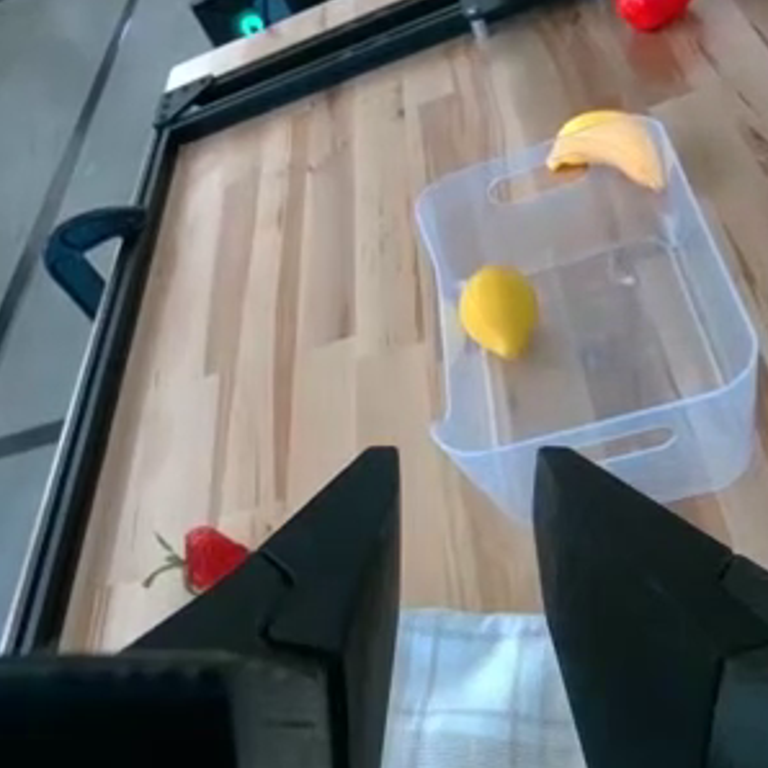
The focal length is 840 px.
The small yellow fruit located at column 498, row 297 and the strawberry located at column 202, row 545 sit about 21.5 centimeters from each other.
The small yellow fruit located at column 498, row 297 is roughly 4.5 centimeters across.
